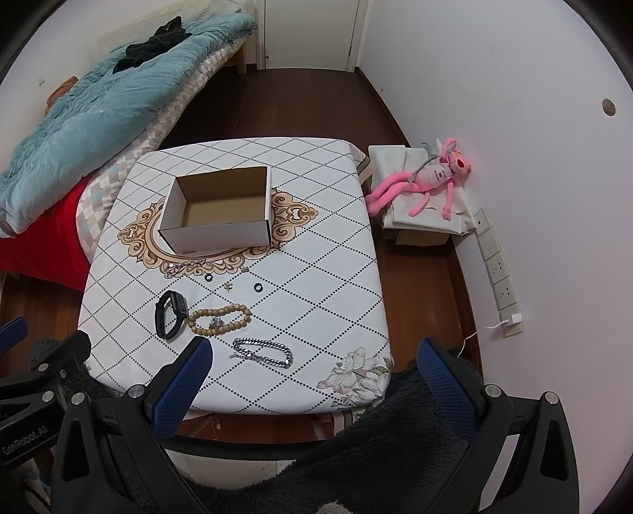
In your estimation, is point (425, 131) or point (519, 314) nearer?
point (519, 314)

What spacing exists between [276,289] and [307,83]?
1.96m

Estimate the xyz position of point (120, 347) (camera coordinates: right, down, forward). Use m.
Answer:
(-0.322, 0.130, 0.295)

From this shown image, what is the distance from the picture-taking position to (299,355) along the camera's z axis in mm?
329

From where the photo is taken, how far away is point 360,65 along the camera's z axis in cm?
165.7

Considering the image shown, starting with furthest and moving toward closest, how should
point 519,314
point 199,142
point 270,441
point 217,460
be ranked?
point 199,142
point 270,441
point 519,314
point 217,460

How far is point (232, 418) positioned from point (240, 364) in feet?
1.59

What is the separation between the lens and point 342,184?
471 millimetres

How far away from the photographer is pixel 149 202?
16.57 inches

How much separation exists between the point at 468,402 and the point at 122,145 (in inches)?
31.57

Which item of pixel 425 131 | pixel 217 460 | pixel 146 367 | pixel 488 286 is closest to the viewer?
pixel 217 460

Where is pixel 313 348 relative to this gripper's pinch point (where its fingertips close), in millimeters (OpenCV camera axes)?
(-3, 76, 206)

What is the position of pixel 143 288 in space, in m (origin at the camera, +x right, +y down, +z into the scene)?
(-0.294, 0.033, 0.345)

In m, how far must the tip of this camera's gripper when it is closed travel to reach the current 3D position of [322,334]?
0.22

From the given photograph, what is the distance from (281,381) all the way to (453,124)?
1.05 m

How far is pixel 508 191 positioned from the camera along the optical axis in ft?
1.80

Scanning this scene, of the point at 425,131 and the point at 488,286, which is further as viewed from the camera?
the point at 425,131

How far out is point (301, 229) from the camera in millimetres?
418

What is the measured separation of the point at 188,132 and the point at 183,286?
1329 millimetres

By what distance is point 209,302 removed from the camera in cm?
34.9

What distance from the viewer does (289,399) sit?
301mm

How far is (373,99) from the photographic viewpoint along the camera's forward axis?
1.53 meters

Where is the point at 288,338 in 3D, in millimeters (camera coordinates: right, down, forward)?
(-37, 99, 339)

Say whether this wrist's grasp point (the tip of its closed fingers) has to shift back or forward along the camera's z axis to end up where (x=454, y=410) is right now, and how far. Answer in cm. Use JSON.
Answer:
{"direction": "back", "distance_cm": 6.2}

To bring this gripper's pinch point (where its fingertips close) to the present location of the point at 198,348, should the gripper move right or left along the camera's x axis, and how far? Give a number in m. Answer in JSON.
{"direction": "left", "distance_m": 0.051}

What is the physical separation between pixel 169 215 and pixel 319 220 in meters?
0.26

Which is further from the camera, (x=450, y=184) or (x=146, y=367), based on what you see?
(x=450, y=184)
